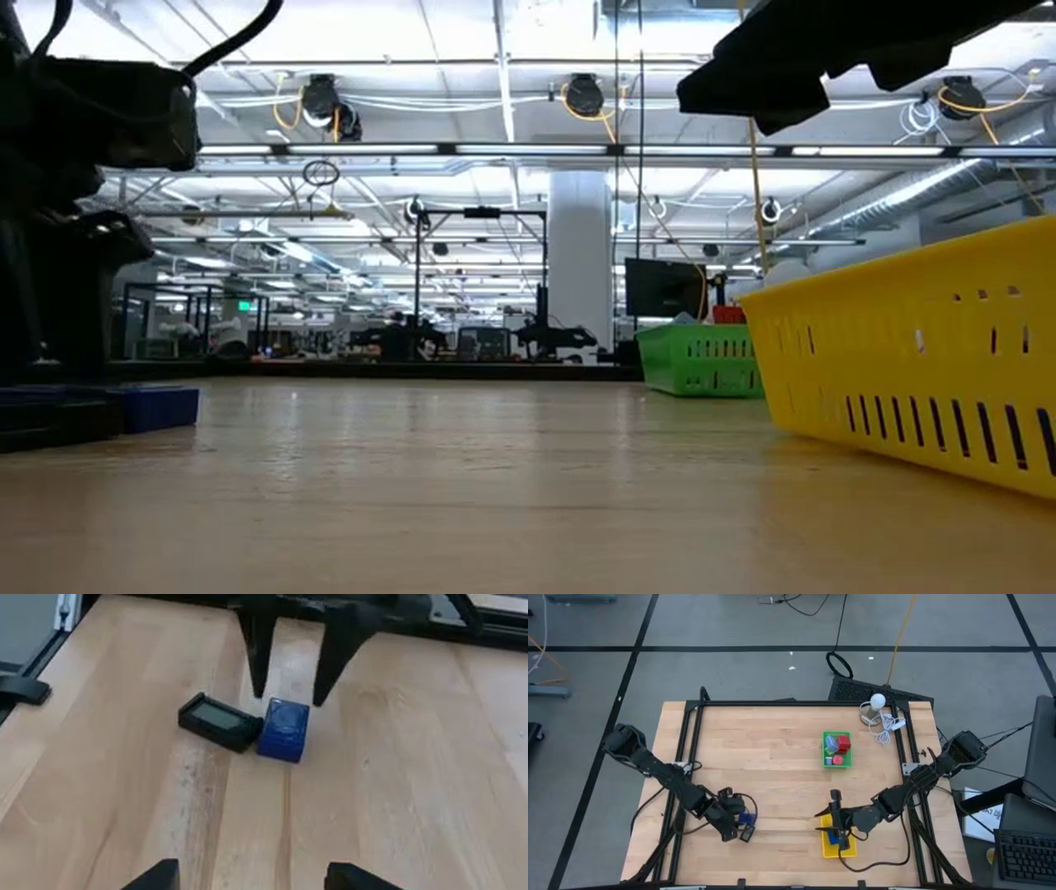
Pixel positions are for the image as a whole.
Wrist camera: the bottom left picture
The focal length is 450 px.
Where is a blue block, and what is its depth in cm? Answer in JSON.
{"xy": [284, 729], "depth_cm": 35.0}
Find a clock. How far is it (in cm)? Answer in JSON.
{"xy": [220, 718], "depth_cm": 36.2}
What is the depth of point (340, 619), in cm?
33.5
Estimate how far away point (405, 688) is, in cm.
44.1
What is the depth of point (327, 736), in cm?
37.7
